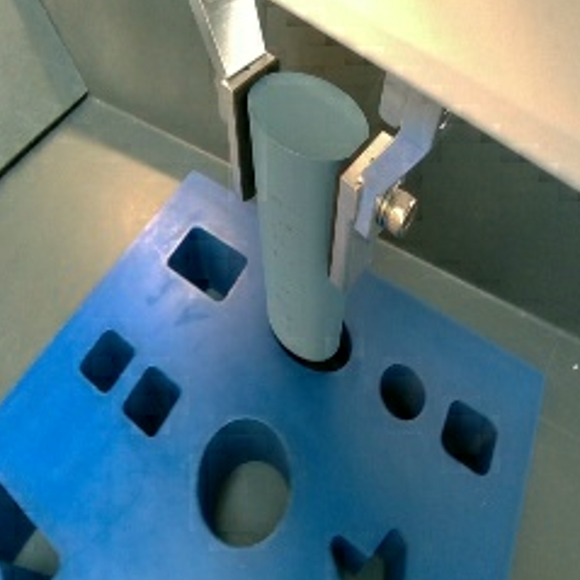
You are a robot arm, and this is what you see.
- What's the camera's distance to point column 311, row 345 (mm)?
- 173 millimeters
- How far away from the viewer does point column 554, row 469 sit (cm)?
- 21.8 centimeters
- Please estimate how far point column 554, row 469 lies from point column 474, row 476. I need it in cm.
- 8.8 centimeters
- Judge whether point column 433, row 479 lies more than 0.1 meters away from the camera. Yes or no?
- Yes
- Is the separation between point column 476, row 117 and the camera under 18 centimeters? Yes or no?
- Yes
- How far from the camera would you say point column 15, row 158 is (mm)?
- 345 millimeters
